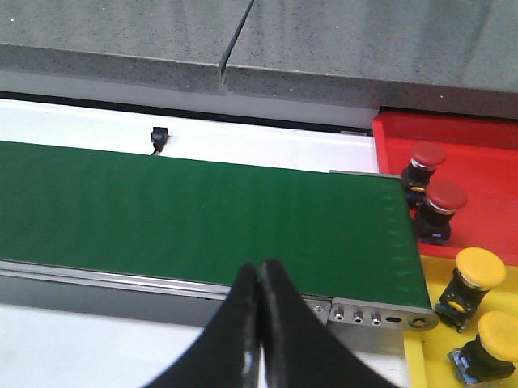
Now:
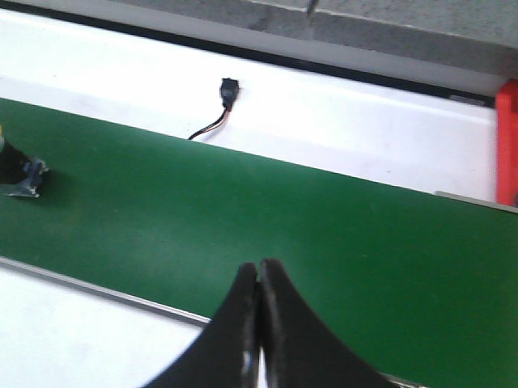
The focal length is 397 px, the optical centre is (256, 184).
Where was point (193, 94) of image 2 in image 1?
[128, 141]
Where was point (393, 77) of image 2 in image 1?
[295, 121]
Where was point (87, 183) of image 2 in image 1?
[26, 187]
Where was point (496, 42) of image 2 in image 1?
[360, 77]
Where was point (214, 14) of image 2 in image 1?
[145, 76]
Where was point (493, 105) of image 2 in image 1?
[372, 134]
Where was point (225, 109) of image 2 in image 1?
[156, 149]
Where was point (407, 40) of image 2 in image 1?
[297, 82]
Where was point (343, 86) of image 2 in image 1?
[256, 129]
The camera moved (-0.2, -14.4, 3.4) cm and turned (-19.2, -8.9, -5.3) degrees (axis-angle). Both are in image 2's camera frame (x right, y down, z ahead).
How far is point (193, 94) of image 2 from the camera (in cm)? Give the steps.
Same point in image 1: (128, 141)
Lens distortion: small
Corrected for the turn = (128, 141) rotated by (19.2, 8.9, 5.3) degrees = (196, -10)
Disparity in y = -10 - 94 = -104 px
Pixels from centre = -10 - 184 = -194 px
Depth = (focal length * move down - pixels from centre * move ahead) / disparity = (397 * (-14.4) - (-194) * 3.4) / (-104) = (-5716.8 - (-659.6)) / (-104) = -5057.2 / (-104) = 48.6 cm
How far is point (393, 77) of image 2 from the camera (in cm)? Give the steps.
Same point in image 1: (295, 121)
Lens distortion: small
Corrected for the turn = (295, 121) rotated by (19.2, 8.9, 5.3) degrees = (381, -26)
Disparity in y = -26 - 77 = -103 px
Pixels from centre = -26 - 184 = -210 px
Depth = (focal length * move down - pixels from centre * move ahead) / disparity = (397 * (-14.4) - (-210) * 3.4) / (-103) = (-5716.8 - (-714)) / (-103) = -5002.8 / (-103) = 48.6 cm
